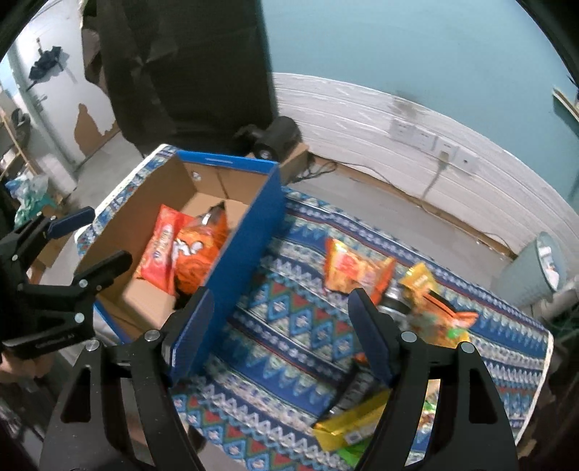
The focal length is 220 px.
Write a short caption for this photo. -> Open gripper over snack packets and a box
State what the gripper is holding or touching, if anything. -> The gripper isn't holding anything; its jaws are open and empty.
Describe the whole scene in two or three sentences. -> An open black gripper hovers over a blue patterned cloth with several colourful packets on its right side. An open box, blue outside and brown inside, sits on the left with red and orange packets in it. Behind them are a white panelled strip with sockets and a pale blue wall.
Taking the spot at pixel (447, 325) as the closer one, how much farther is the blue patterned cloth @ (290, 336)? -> ~113 millimetres
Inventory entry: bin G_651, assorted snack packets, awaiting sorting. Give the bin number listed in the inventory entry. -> The bin number listed is G_651.
